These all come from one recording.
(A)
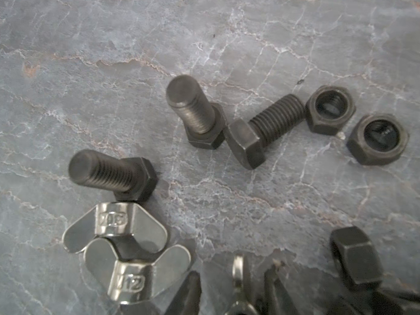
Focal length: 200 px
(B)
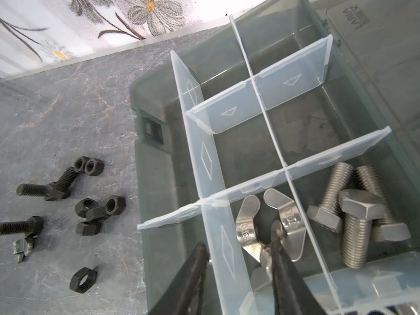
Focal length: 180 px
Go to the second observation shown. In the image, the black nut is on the left.
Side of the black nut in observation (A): right.
